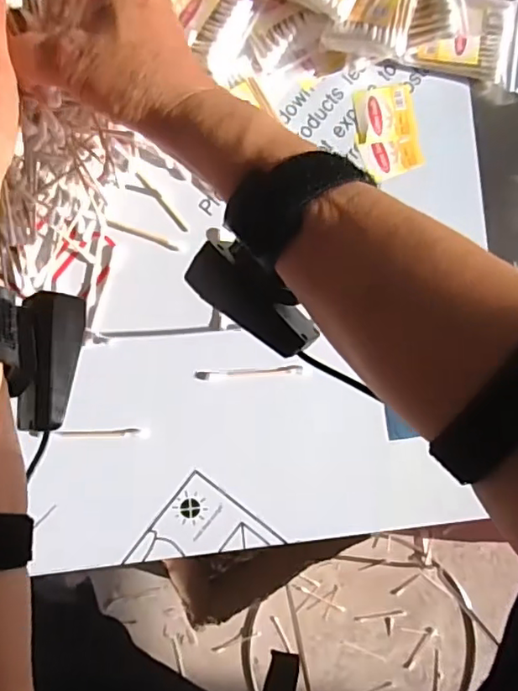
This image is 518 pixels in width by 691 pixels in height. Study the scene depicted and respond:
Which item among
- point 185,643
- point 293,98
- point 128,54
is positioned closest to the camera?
point 128,54

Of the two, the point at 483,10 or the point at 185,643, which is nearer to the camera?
the point at 483,10

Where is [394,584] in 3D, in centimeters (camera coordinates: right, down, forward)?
(20.5, 36.2, 84.1)

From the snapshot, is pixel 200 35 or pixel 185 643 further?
pixel 185 643

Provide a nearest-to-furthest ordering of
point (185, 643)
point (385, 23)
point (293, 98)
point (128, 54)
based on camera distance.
point (128, 54) → point (385, 23) → point (293, 98) → point (185, 643)

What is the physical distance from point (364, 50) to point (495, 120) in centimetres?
11.2

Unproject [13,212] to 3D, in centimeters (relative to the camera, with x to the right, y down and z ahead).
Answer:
(-15.9, -8.7, 36.9)

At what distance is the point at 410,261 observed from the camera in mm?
203

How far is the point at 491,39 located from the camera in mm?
395

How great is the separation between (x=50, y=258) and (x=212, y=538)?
0.229 meters

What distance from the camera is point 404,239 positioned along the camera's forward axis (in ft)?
0.680

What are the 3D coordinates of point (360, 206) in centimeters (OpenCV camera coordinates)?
(4.0, -5.5, 21.9)

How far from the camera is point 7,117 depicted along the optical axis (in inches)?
10.37

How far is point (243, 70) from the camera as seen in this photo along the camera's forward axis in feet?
1.289

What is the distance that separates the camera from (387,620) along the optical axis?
852 millimetres

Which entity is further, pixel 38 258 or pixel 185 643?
pixel 185 643

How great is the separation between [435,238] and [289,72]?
25.7 centimetres

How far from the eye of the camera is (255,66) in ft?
1.303

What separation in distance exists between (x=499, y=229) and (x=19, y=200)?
33.4cm

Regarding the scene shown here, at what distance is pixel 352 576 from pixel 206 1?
77.2 cm

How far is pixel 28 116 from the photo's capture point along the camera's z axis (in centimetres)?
31.1

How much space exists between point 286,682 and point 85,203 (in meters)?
0.390

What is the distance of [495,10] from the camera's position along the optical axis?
39.6 cm
